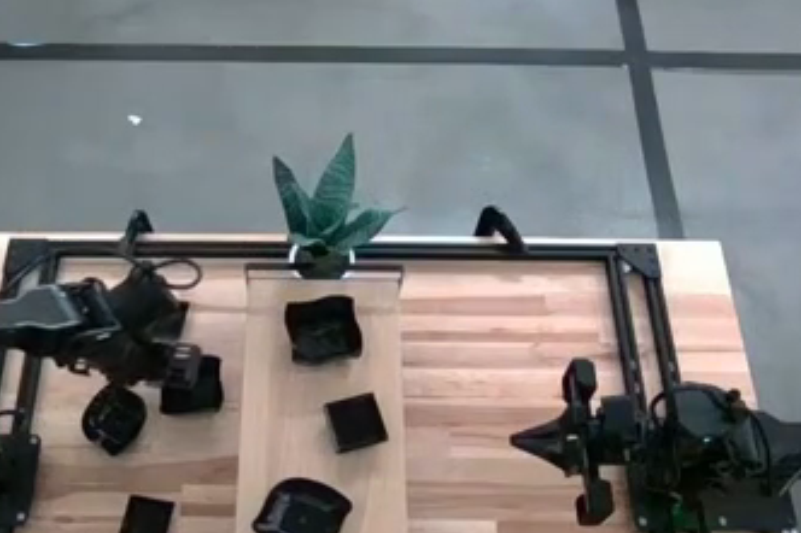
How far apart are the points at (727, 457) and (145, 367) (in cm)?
68.6
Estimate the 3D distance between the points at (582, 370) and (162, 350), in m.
0.518
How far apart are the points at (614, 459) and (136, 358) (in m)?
0.578
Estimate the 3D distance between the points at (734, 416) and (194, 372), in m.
0.612
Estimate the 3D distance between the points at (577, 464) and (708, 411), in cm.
14.3
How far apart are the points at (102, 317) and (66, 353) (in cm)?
5.8
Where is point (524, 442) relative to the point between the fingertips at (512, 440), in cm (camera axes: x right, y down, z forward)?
1.1, 0.2, -1.0
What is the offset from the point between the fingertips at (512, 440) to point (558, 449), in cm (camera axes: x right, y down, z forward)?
4.6, 0.9, -2.2
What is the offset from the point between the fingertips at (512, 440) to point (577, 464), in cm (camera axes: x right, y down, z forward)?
6.2, 2.3, -4.0
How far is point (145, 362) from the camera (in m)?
0.981
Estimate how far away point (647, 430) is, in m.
0.858
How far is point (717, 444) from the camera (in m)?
0.829
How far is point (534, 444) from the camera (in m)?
0.876
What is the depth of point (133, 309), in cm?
88.1
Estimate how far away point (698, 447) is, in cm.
81.6
